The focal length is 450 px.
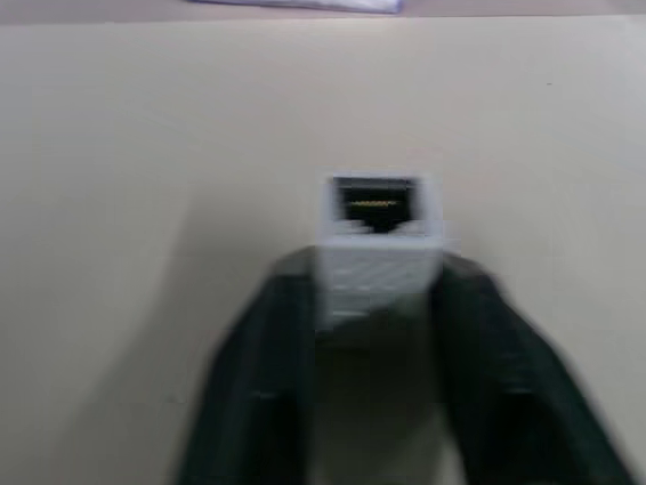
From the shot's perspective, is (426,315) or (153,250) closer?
(426,315)

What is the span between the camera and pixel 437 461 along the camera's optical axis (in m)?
0.07

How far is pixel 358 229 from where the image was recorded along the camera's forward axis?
0.08m

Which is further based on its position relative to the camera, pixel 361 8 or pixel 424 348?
pixel 361 8

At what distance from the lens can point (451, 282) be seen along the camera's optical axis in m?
0.08

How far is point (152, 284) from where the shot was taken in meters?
0.10

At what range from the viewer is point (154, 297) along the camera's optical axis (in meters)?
0.10

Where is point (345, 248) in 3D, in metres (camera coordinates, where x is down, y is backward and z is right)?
(0.001, -0.074, 0.004)

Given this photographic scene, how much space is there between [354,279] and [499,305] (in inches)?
0.96

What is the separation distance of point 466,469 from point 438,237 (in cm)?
3.6

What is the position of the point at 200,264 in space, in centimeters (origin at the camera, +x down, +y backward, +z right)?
(0.5, -10.1, -2.8)

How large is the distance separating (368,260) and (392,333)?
0.02 m

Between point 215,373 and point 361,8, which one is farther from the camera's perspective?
point 361,8

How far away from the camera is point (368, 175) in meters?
0.08

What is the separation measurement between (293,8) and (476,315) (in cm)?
16.8

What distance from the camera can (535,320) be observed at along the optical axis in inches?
3.33

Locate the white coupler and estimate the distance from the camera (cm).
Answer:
(378,243), 7.4 cm

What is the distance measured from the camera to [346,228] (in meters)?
0.08
